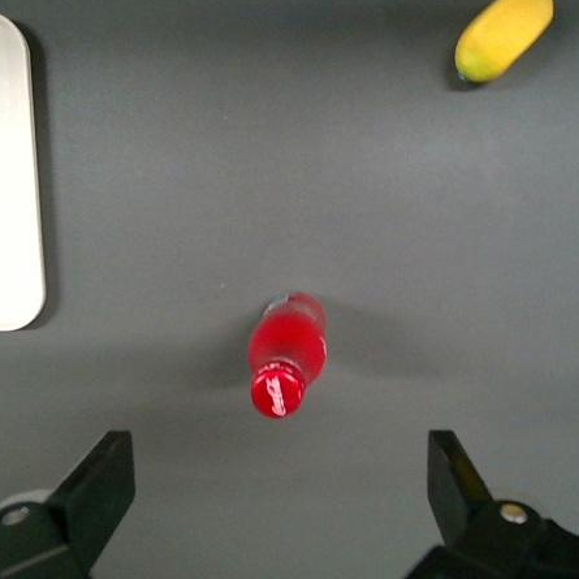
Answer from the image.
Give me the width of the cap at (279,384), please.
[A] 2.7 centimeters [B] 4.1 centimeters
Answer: A
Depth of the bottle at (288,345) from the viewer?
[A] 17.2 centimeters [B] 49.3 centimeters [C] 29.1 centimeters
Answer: C
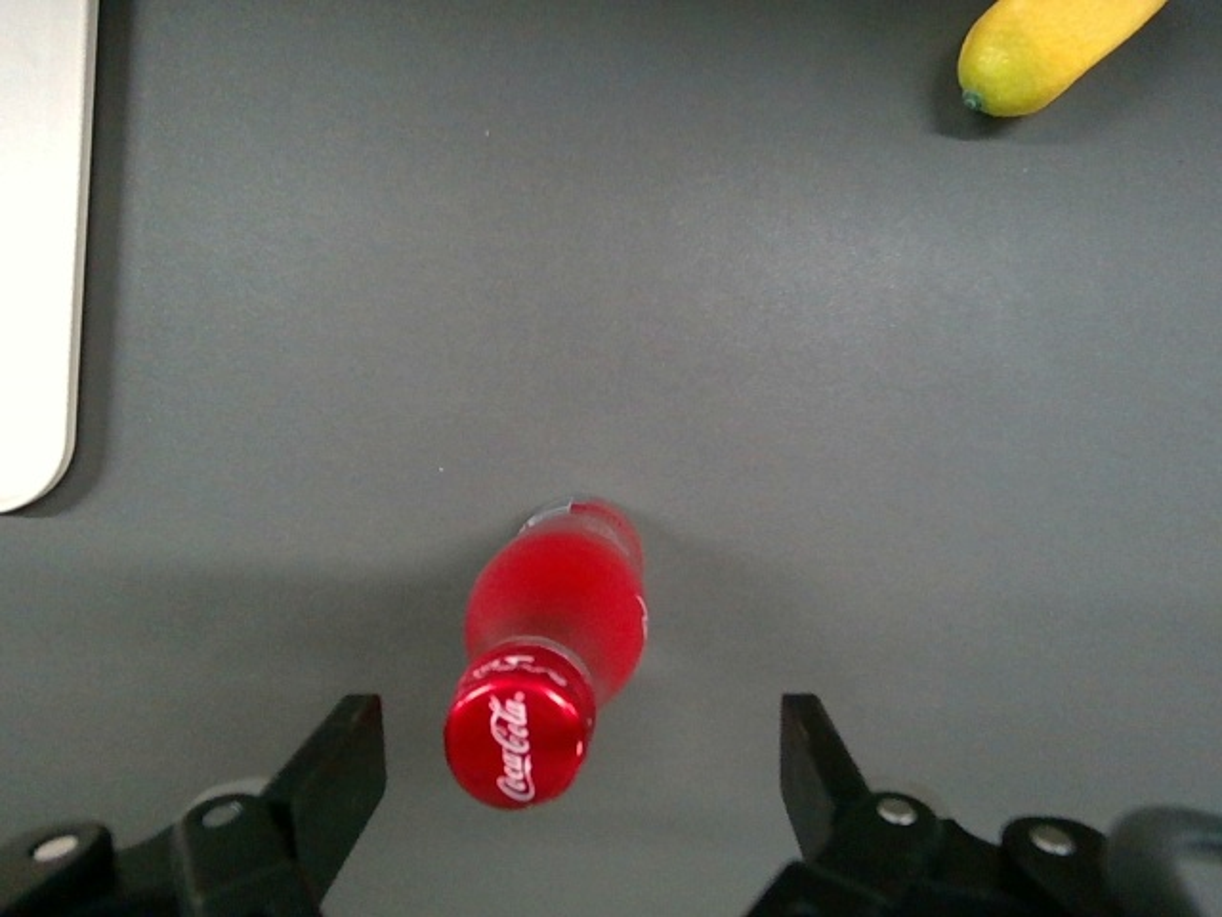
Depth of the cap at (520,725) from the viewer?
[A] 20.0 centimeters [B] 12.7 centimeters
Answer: B
